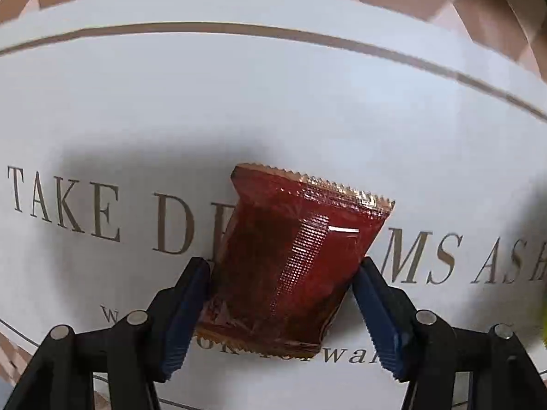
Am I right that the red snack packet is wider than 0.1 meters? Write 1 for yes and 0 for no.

0

